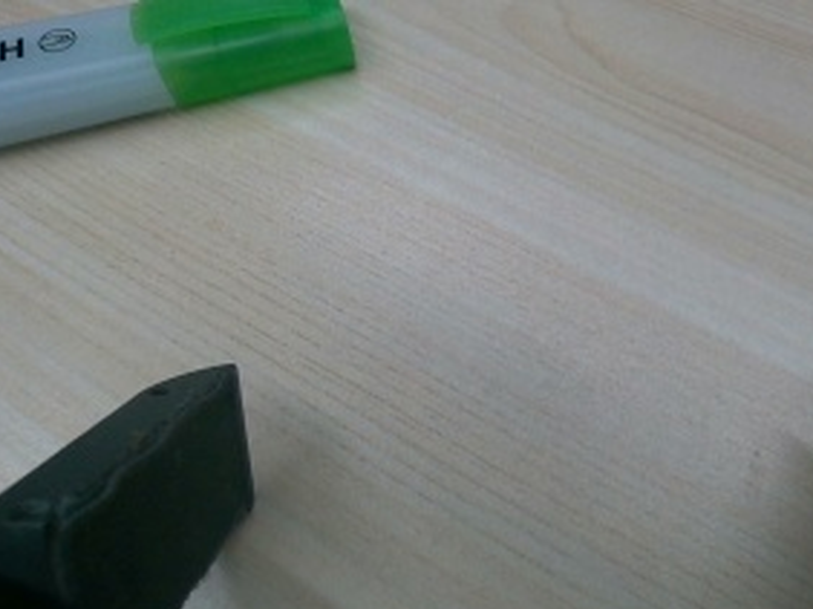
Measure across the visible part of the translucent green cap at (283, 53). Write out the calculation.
Physical size ≈ 4.0 cm
Edges: (154, 53), (353, 53)
Size in the image = 353 - 154 = 199 px
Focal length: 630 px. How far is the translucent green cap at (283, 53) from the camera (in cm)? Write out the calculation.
Distance = focal length × physical size / size in the image = 630 × 4.0 / 199 = 12.7 cm
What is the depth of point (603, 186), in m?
0.127
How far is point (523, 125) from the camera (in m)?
0.134
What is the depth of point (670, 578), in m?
0.093
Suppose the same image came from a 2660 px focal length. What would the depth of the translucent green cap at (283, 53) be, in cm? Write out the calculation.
Distance = focal length × physical size / size in the image = 2660 × 4.0 / 199 = 53.5 cm
